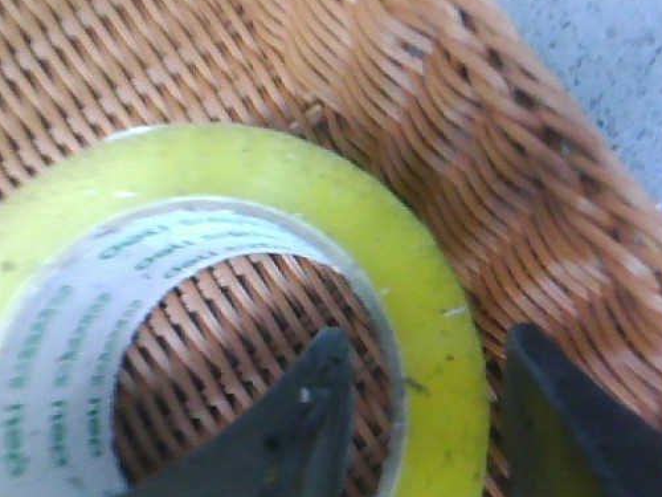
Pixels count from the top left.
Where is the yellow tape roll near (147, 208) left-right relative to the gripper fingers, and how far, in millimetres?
left 53 mm

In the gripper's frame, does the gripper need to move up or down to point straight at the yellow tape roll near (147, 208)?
up

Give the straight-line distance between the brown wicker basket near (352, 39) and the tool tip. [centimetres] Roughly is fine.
9 cm

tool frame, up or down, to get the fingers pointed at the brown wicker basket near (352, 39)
up

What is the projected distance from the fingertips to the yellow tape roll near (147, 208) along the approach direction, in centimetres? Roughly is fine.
2 cm

